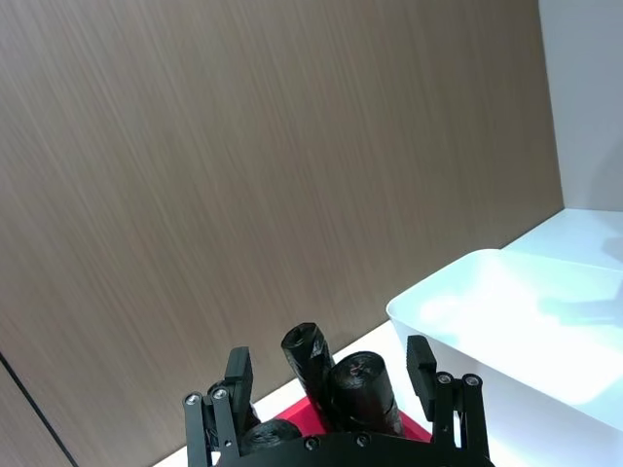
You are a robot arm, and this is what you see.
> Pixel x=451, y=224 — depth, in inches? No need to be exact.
28 in
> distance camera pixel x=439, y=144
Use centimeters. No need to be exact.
67 cm
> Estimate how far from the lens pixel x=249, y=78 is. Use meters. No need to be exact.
0.52 m
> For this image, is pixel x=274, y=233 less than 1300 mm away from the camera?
yes
